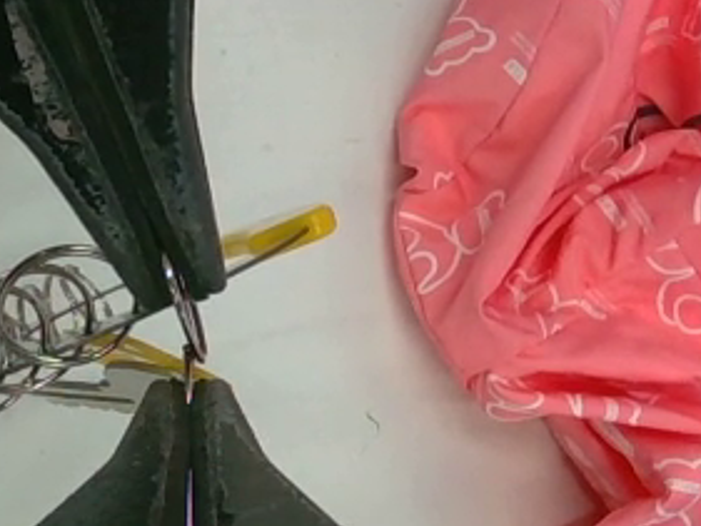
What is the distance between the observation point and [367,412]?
16.37 inches

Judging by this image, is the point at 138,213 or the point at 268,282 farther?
the point at 268,282

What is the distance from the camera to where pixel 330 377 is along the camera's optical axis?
1.336ft

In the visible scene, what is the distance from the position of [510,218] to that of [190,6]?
0.31 m

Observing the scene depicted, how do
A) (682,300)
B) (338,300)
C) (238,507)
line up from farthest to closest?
1. (682,300)
2. (338,300)
3. (238,507)

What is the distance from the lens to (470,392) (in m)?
0.42

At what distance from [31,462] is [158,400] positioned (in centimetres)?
22.4

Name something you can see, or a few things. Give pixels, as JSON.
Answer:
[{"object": "yellow segment", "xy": [268, 235]}]

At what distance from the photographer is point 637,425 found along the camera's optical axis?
0.42m

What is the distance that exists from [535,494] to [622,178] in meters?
0.15

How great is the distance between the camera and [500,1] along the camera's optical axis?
0.43m

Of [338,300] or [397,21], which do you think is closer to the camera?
[338,300]

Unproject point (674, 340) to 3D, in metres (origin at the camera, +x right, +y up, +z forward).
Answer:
(0.140, -0.034, 0.449)

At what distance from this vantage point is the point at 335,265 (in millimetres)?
416

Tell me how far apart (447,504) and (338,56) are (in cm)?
20.2

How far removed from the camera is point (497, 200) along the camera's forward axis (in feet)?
1.39

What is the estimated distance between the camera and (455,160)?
43.4 cm

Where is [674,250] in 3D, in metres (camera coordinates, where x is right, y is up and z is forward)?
(0.133, 0.005, 0.429)
